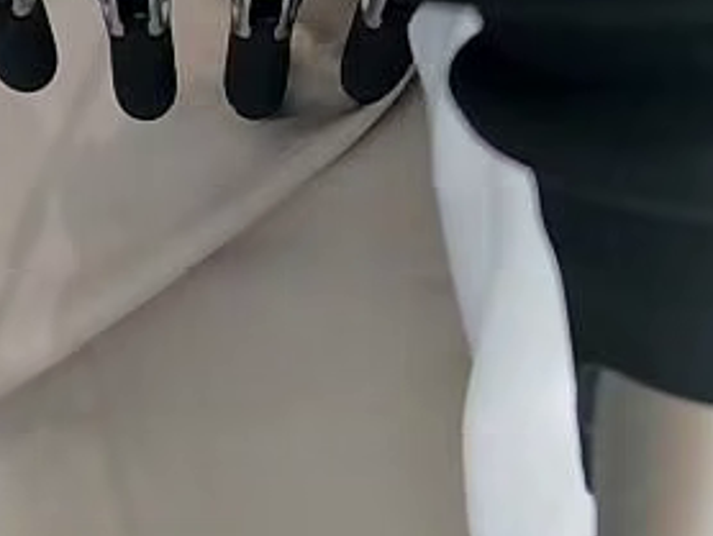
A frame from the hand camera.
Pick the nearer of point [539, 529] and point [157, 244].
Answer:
point [539, 529]
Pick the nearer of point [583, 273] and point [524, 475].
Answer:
point [583, 273]
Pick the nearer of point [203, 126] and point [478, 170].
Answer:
point [478, 170]
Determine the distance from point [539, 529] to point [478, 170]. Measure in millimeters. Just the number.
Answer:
67
